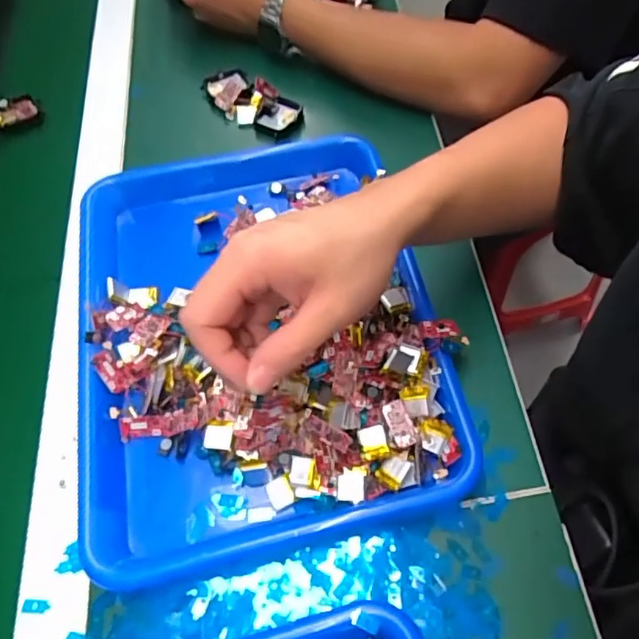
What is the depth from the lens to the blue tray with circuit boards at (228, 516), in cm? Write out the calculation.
Edge pixels: (276, 145), (273, 557)
Real size parallel to the image plane ≈ 30.7 cm
Apparent size = √((276 - 273)² + (557 - 145)²) = 412 px
Focal length ≈ 540 px
Depth = focal length × real size / apparent size = 540 × 30.7 / 412 = 40.2 cm
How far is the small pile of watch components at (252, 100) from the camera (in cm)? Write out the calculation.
Edge pixels: (207, 77), (297, 130)
Real size parallel to the image plane ≈ 10.4 cm
Apparent size = √((297 - 207)² + (130 - 77)²) = 104 px
Depth = focal length × real size / apparent size = 540 × 10.4 / 104 = 54.0 cm
